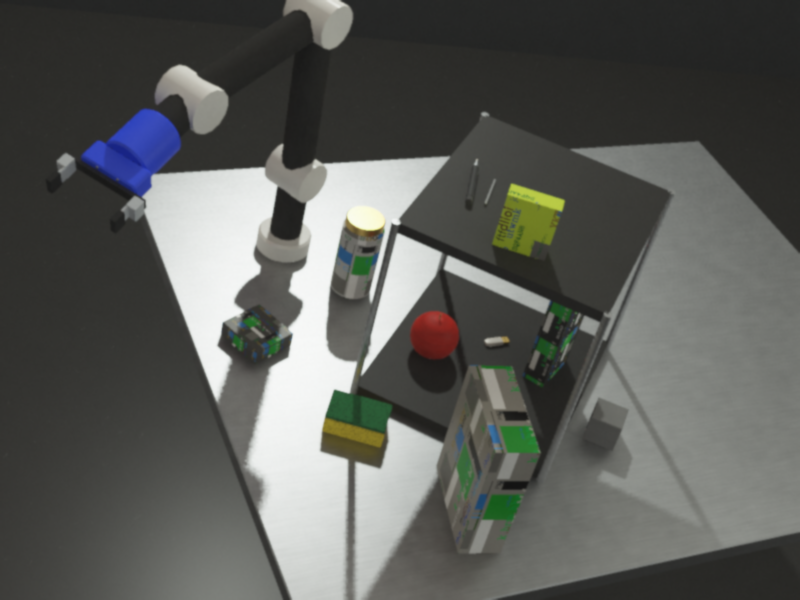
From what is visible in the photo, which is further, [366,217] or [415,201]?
[366,217]

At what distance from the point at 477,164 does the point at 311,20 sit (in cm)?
31.7

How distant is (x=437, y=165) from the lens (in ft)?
8.07

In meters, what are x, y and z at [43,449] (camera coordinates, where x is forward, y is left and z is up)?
(2.708, 0.752, -0.316)

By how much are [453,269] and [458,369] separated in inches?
10.70

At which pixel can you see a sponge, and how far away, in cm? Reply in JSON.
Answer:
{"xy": [356, 418], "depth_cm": 185.7}

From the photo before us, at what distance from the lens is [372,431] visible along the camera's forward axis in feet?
6.08

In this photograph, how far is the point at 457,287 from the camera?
2163 millimetres

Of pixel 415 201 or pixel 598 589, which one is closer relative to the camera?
pixel 415 201

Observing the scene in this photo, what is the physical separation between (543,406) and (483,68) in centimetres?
252.4

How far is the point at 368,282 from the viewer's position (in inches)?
82.46

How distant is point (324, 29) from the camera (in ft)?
6.06

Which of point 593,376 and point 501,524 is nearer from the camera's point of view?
point 501,524

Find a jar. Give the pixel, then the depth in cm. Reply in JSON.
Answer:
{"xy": [358, 252], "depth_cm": 204.1}

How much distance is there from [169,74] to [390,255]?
1.308 ft

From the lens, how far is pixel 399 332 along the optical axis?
80.55 inches

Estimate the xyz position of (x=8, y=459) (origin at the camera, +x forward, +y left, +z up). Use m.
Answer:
(2.670, 0.814, -0.332)

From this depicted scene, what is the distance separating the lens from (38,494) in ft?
8.59

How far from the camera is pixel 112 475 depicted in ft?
8.84
